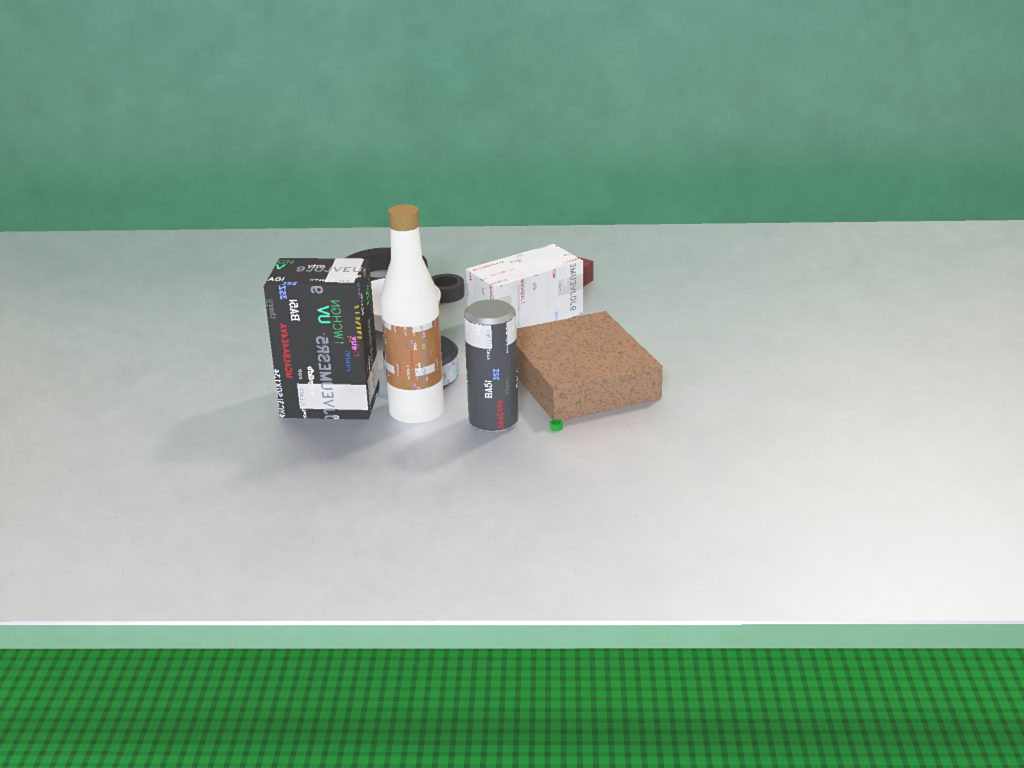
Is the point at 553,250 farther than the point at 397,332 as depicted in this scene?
Yes

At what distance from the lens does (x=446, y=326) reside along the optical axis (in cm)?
164.6

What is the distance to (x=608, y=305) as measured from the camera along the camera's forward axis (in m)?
1.687

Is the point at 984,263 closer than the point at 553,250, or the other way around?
the point at 553,250

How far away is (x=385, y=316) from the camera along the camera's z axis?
1399 mm

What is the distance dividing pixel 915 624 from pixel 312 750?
1.282 metres

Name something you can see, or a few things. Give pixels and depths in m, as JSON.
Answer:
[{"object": "bottle", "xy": [411, 325], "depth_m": 1.391}]

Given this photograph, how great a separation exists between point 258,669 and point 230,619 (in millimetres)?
1231

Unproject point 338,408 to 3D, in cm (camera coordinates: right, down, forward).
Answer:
(-18.6, 2.6, 145.1)

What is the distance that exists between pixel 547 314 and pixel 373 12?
591 mm

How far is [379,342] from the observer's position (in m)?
1.613

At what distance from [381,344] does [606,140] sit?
23.54 inches

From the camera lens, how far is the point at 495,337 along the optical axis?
1.367 metres

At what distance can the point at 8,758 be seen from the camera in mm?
2173

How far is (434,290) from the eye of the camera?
1398 millimetres

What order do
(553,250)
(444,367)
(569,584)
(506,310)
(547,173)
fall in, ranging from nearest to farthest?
1. (569,584)
2. (506,310)
3. (444,367)
4. (553,250)
5. (547,173)

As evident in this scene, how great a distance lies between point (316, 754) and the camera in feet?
7.101

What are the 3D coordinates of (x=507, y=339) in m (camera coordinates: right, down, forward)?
(-0.005, -0.045, 1.375)
